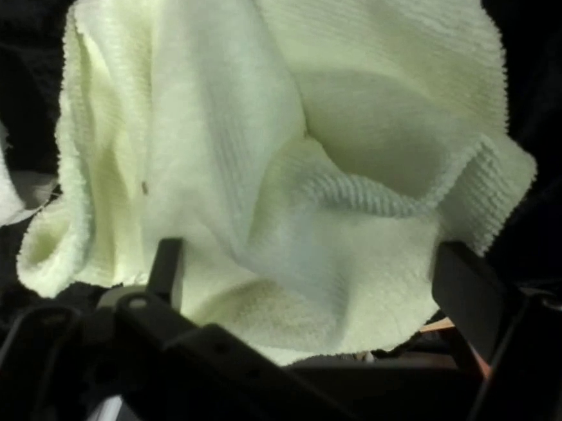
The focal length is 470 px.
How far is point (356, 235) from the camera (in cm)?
15.3
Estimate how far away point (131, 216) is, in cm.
17.1
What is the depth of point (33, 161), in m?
0.23
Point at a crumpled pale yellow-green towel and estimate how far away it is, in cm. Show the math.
Location: (226, 112)
Opposite edges: (59, 161), (533, 161)
Apparent size = 533 − 59 = 474 px
Physical size ≈ 14.7 cm
Depth = focal length × physical size ÷ apparent size = 470 × 14.7 ÷ 474 = 14.6 cm
